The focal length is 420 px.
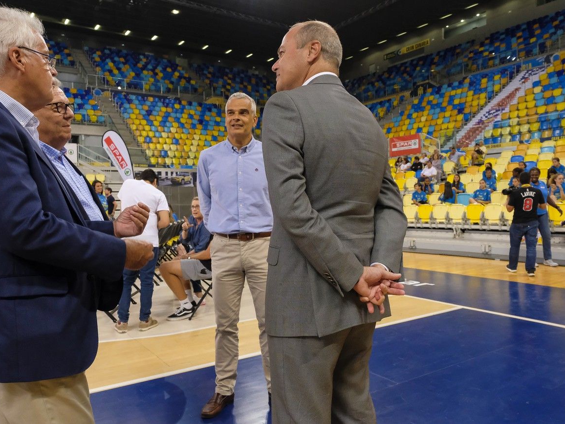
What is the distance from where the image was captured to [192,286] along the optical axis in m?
5.30

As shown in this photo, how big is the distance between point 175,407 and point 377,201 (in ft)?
6.03

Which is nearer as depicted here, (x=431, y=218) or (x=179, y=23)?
(x=431, y=218)

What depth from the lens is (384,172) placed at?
1.55 m

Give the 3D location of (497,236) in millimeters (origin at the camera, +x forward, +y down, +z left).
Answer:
(8313, 473, -4154)

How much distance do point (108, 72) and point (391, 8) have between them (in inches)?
481

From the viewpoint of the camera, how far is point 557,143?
427 inches

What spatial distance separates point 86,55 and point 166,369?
1940cm

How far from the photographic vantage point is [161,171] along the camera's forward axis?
13573mm

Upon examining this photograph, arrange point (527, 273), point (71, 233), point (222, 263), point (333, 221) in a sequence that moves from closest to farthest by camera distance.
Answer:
1. point (71, 233)
2. point (333, 221)
3. point (222, 263)
4. point (527, 273)

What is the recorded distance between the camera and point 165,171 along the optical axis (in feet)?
44.8

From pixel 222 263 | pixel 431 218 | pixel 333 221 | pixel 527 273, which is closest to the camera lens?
pixel 333 221

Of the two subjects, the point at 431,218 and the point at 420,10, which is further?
the point at 420,10

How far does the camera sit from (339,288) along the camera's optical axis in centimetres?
131

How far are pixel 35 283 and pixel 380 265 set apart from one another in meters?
0.99

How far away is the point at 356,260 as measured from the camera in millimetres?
1324

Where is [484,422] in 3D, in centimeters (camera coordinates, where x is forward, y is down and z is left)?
(232, 113, -109)

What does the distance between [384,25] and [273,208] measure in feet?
61.1

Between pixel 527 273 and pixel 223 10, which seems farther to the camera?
pixel 223 10

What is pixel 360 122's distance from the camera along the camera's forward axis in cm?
140

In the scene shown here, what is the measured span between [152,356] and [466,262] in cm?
626

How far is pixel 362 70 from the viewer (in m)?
23.2

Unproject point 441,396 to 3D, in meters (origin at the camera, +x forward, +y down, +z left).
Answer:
(2.61, 1.12, -0.97)
